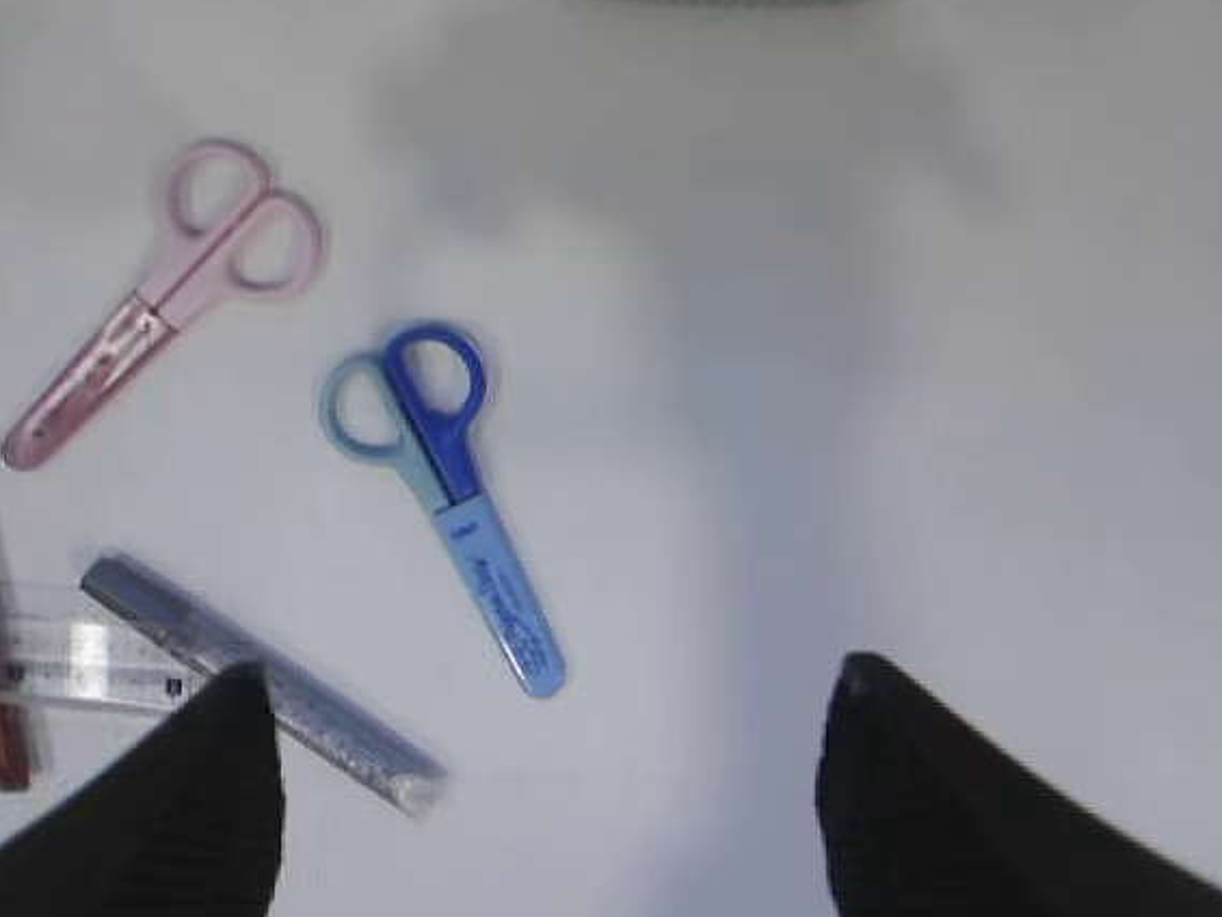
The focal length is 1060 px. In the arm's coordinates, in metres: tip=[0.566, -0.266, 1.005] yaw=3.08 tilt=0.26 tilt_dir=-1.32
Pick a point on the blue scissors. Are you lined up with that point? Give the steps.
Blue scissors: at (429, 453)
Where the gripper would land: (588, 430)
Error right in the image ≈ -0.049 m
Error up in the image ≈ -0.007 m
Image right, in the arm's axes = (cos(yaw), sin(yaw)) = (cos(3.08), sin(3.08)) = (-0.998, 0.062)
Image up, in the arm's axes = (-sin(yaw), cos(yaw)) = (-0.062, -0.998)
Move = error right × image right + error up × image up = -0.049 × (-0.998, 0.062) + (-0.007) × (-0.062, -0.998) = (0.049, 0.004) m
New position = tip + move = (0.566, -0.266) + (0.049, 0.004) = (0.615, -0.262) m
Length of the move = √(0.049² + 0.004²) = 0.049 m
Lined up (within 0.02 m)? 0.049 ≥ 0.02, so no
